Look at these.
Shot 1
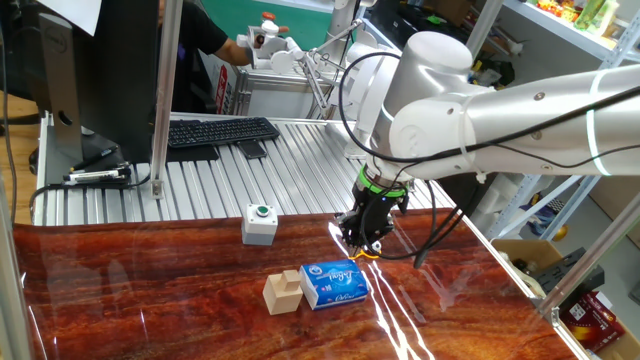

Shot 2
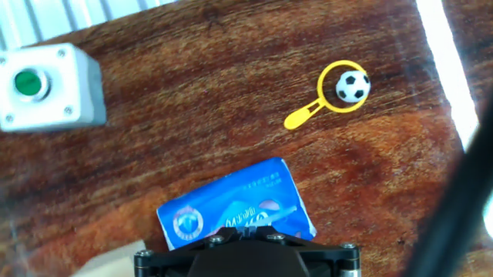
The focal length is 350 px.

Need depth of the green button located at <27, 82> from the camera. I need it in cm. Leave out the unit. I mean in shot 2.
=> 31.1
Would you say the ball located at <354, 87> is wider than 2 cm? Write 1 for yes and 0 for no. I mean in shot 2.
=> 1
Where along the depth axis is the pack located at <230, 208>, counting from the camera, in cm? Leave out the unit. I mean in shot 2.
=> 35.3
